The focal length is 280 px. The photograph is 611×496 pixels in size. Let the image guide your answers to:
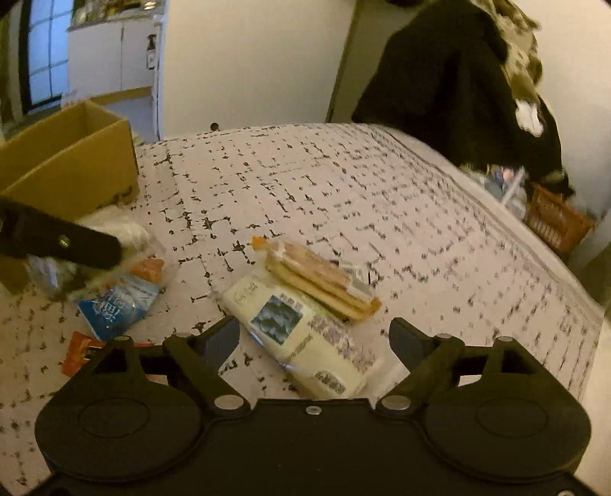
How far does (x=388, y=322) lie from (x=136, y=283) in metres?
0.195

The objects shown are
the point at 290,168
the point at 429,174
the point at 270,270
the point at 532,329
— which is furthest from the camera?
the point at 429,174

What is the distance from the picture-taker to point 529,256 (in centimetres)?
32.5

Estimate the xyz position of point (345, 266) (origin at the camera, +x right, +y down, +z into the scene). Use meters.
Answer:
(0.026, 0.012, 0.229)

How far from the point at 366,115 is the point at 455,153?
0.826 feet

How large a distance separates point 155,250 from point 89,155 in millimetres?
116

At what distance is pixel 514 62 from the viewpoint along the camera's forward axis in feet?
1.273

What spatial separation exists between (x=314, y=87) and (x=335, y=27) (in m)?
0.374

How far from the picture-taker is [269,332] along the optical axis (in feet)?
0.574

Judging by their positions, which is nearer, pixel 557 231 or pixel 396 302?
pixel 396 302

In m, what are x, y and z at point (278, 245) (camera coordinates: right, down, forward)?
(-0.026, -0.004, 0.206)

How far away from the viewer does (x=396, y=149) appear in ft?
1.535

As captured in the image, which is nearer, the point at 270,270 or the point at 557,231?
the point at 270,270

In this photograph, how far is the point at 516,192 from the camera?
483 millimetres

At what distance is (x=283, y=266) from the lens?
200mm

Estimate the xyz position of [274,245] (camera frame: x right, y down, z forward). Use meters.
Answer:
(-0.028, -0.005, 0.206)

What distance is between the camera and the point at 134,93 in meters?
1.740

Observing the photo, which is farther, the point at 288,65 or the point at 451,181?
the point at 288,65

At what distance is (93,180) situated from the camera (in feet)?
0.686

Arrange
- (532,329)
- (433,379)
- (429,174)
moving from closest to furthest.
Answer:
(433,379) < (532,329) < (429,174)

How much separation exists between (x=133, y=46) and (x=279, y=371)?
8.358 ft

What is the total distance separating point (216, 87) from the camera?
1.125 m

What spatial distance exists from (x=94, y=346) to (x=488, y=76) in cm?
68.1
